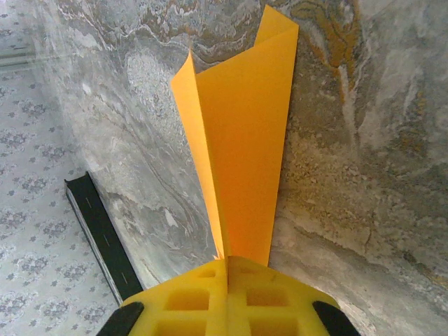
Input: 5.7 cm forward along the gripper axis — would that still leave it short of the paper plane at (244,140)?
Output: no
